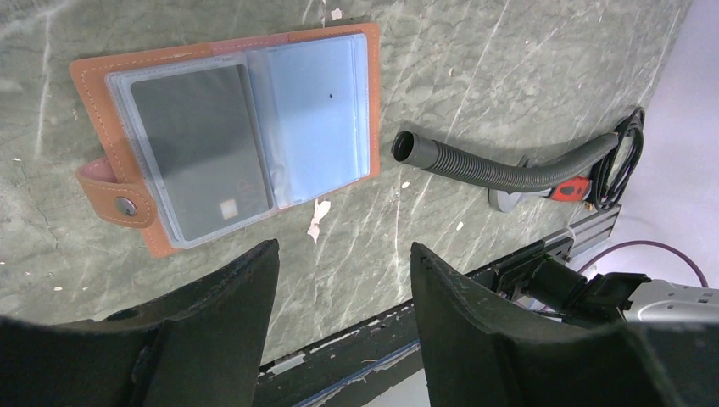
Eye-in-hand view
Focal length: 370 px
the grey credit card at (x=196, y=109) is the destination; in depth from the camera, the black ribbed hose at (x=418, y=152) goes closer
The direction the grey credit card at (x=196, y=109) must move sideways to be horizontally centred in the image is right.
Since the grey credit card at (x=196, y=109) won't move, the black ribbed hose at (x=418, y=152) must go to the left in the image to meet it.
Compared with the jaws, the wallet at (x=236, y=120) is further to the left in the image.
